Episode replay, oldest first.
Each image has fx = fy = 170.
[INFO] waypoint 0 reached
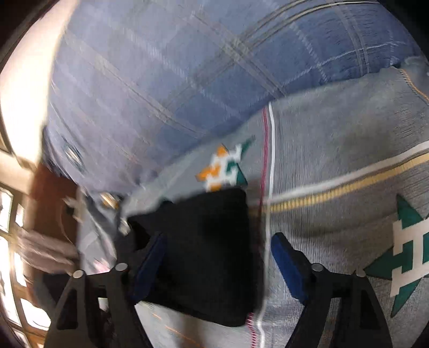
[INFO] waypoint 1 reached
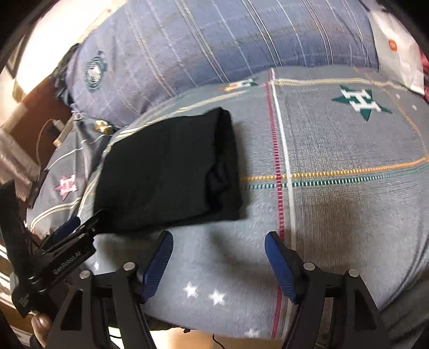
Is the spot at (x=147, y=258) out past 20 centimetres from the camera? nope
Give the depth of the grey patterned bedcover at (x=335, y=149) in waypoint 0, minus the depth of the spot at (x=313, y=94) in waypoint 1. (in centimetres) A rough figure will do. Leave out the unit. -6
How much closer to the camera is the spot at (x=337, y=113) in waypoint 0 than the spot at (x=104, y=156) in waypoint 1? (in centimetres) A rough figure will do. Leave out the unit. 30
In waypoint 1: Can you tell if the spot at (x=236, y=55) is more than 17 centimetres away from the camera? yep
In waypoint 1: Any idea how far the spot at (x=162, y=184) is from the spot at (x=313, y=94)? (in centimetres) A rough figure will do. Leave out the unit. 25
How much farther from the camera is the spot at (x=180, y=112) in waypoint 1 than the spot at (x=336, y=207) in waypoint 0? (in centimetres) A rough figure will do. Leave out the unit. 20
